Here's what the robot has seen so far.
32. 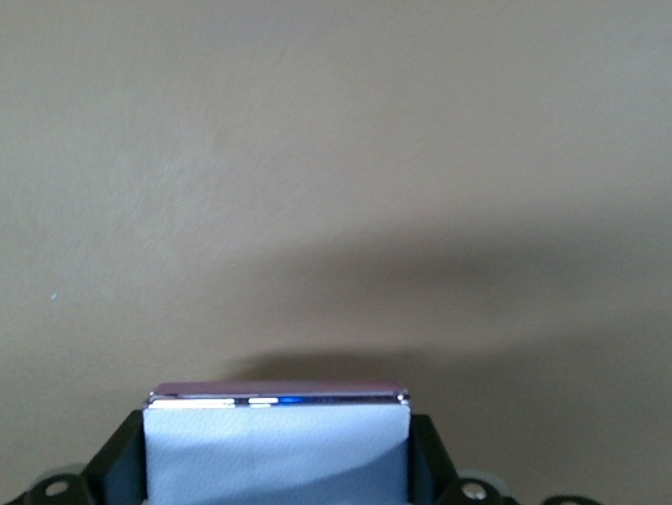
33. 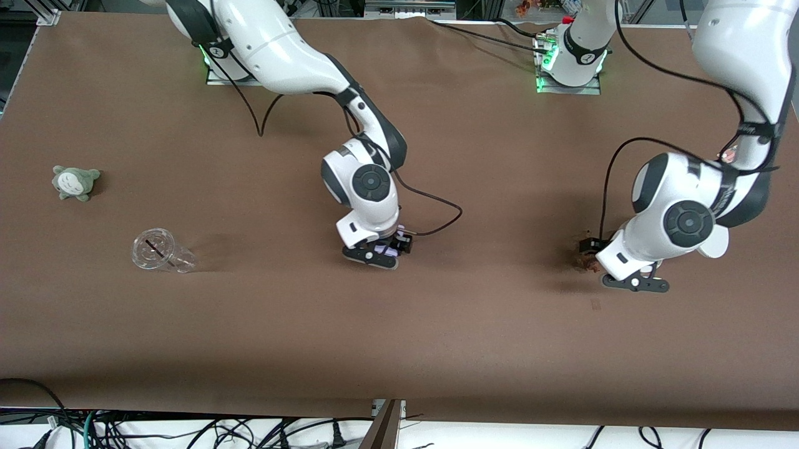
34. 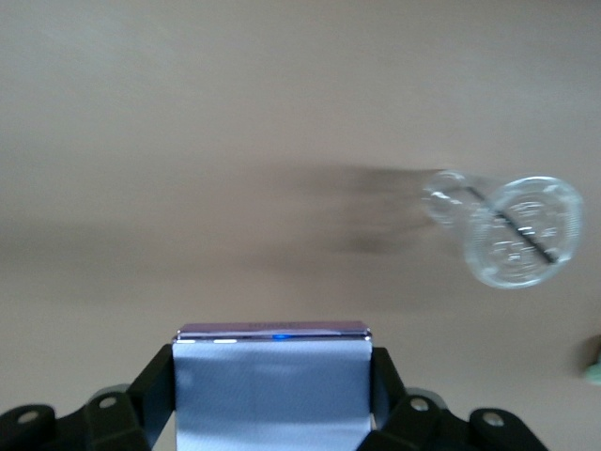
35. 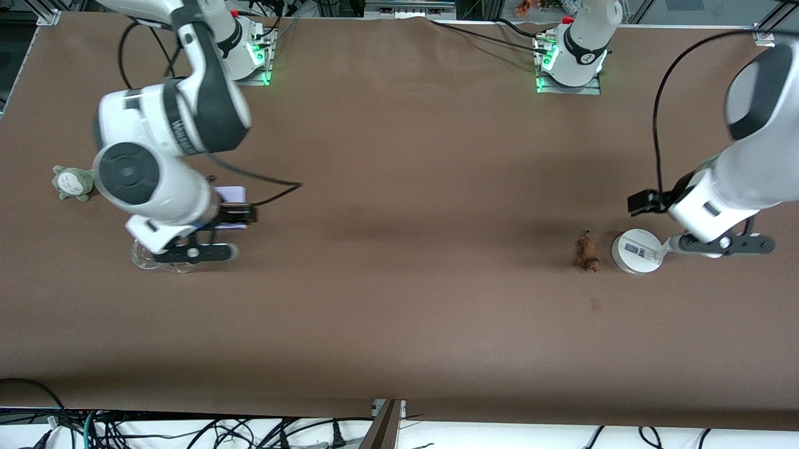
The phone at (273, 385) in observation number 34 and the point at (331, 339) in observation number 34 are 2.8 centimetres apart.
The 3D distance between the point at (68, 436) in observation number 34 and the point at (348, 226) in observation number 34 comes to 35.5 centimetres.
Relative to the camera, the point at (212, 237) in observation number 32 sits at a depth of 19.6 centimetres.
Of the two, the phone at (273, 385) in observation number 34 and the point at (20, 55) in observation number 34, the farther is the point at (20, 55) in observation number 34.
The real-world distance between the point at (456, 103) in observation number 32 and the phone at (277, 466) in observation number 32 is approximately 14.6 centimetres.
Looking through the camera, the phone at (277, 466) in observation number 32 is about 13.6 centimetres away.
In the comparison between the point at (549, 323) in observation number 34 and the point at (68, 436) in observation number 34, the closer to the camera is the point at (68, 436) in observation number 34.
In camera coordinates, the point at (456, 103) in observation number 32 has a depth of 19.3 centimetres.
